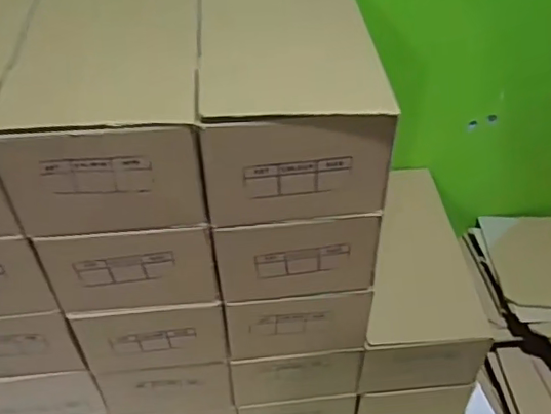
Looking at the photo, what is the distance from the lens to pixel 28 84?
17.29 inches

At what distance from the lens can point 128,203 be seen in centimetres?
44.7

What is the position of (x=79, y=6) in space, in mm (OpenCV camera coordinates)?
(-172, -175, 530)

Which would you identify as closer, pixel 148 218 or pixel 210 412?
pixel 148 218

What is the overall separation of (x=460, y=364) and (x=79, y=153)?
0.478 metres

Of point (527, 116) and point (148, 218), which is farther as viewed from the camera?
point (527, 116)

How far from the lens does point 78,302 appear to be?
0.520 meters

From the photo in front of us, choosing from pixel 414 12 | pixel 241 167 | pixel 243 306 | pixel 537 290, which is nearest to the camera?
pixel 241 167

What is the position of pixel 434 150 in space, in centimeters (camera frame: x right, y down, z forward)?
(21.1, -7.4, 78.7)

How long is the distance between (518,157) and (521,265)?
149mm

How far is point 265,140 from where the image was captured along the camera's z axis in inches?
16.32

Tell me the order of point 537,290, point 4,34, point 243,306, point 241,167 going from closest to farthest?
point 241,167 → point 4,34 → point 243,306 → point 537,290

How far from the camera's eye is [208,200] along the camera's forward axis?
0.452 meters

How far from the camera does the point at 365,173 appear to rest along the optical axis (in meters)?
0.446

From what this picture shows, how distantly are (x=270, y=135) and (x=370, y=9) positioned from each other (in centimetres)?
31.7

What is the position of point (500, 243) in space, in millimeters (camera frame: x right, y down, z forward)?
(315, 52, 826)

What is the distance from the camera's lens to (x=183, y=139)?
413 mm

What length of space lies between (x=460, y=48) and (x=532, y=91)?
12.3cm

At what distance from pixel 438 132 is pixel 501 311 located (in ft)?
0.820

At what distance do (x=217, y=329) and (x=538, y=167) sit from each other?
53.0 cm

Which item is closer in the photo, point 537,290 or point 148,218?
point 148,218

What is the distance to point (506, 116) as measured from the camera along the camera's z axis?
30.28 inches

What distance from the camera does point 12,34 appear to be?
483mm
